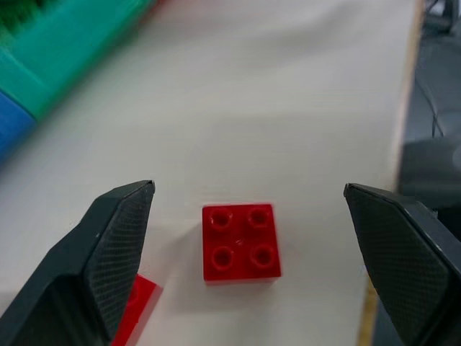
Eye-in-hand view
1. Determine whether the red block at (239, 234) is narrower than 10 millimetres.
No.
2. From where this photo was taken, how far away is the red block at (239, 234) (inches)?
4.7
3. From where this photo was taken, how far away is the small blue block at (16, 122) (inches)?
5.5
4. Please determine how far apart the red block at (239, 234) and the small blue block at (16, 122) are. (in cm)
12.2
